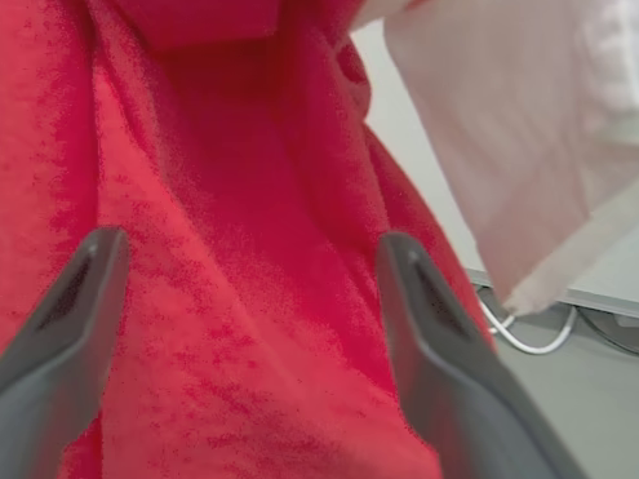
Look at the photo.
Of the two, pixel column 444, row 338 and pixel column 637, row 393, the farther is pixel column 637, row 393.
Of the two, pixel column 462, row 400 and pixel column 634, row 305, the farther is pixel column 634, row 305.
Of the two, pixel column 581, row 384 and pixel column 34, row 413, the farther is pixel column 581, row 384.
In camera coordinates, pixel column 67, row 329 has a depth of 0.08 meters.
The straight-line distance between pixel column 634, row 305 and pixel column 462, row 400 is 0.70 meters.
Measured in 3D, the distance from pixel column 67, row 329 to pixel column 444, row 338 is 0.05 meters.
